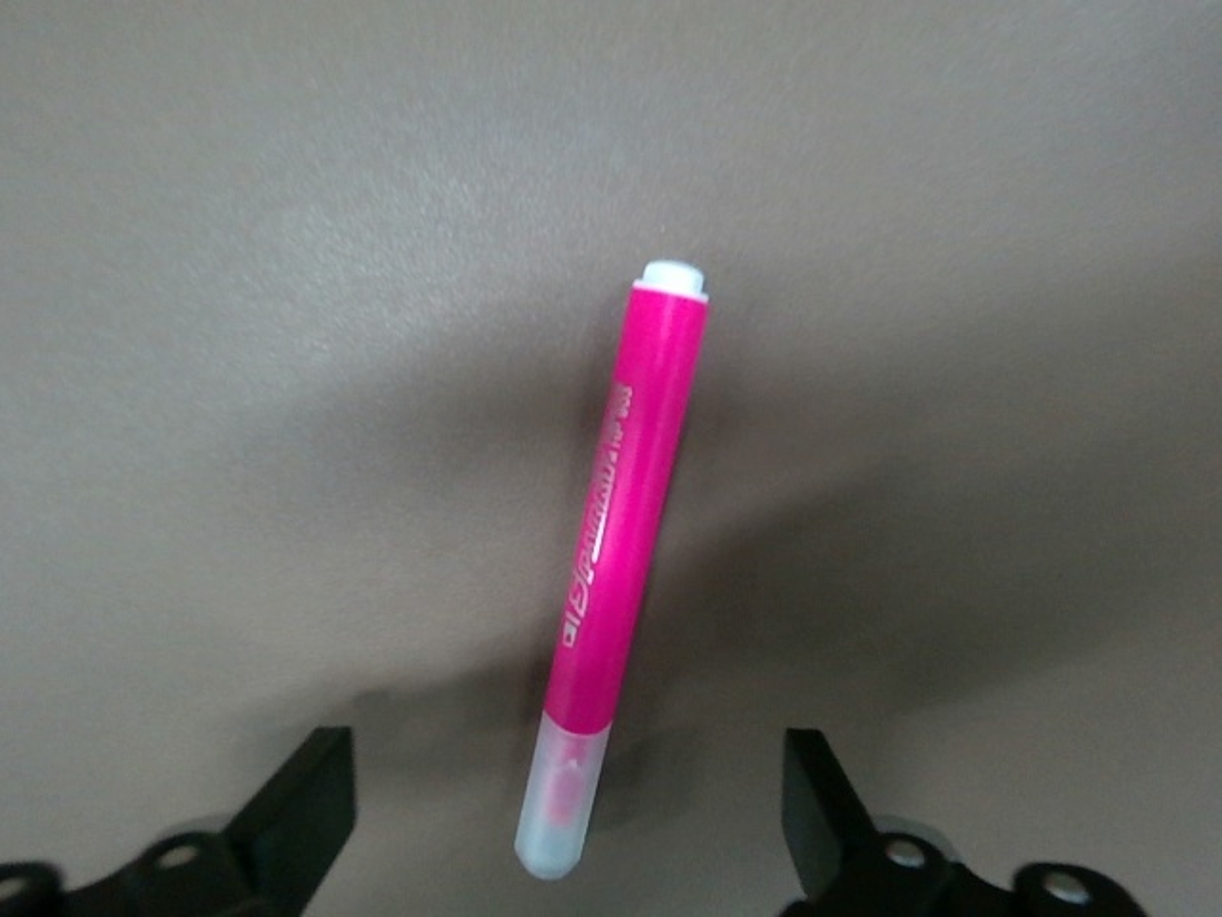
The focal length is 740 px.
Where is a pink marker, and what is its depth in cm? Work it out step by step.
Location: (608, 575)
Edge pixels: (541, 878), (677, 262)
Size in the image = √((677 - 541)² + (878 - 262)²) = 631 px
Actual size ≈ 13.5 cm
Depth = focal length × actual size / size in the image = 740 × 13.5 / 631 = 15.8 cm
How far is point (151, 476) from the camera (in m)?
0.15
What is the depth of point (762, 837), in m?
0.18
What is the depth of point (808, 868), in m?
0.13
